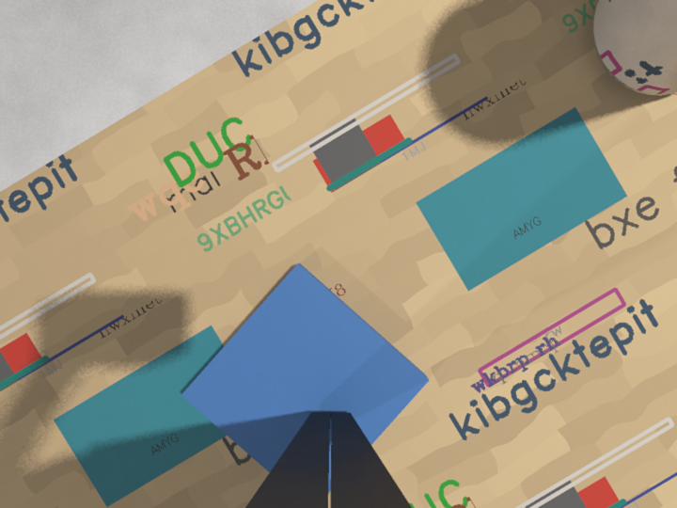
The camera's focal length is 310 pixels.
Compute the depth of point (240, 406) in camera coordinates. Measure in centimetres. Answer: 12.1 cm
How far does point (281, 94) lie from the point of view of this shot? Measure in centimetres. Answer: 12.6 cm
how far point (281, 94) from the tile at (302, 372)
Measure in centimetres. Answer: 11.2 cm
Kindly provide the distance between point (8, 284) and point (381, 97). Measure in centimetres. Answer: 17.1 cm
Quick one: depth of the tile at (302, 372)? Measure in centimetres. Answer: 12.1 cm
Where along the depth axis is point (285, 331), counting from the camera? Measure in centimetres. Answer: 12.1 cm
please estimate depth for point (154, 159)
Measure in centimetres. Answer: 12.6 cm
